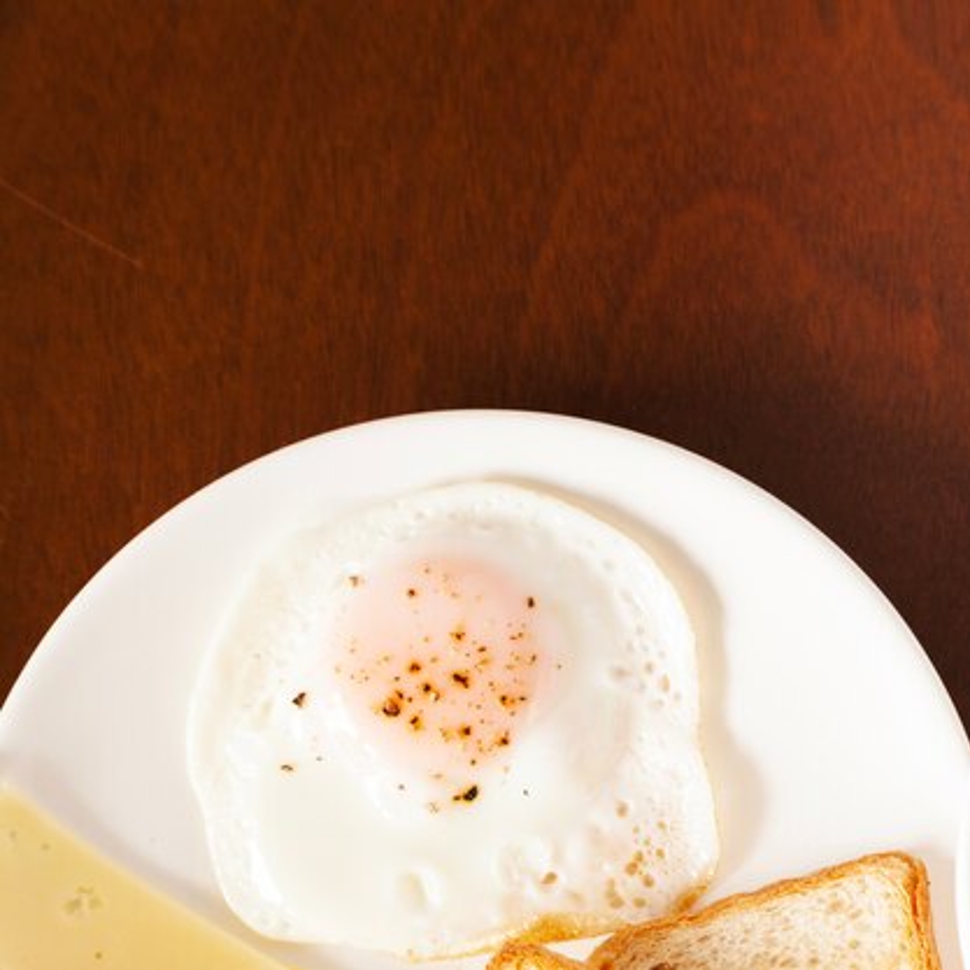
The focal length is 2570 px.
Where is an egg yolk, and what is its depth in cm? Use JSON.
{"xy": [438, 666], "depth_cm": 52.4}
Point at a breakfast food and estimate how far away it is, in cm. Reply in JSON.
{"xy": [454, 729], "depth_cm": 52.3}
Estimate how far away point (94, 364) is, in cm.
53.8
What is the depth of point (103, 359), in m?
0.538
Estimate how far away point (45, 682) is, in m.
0.512
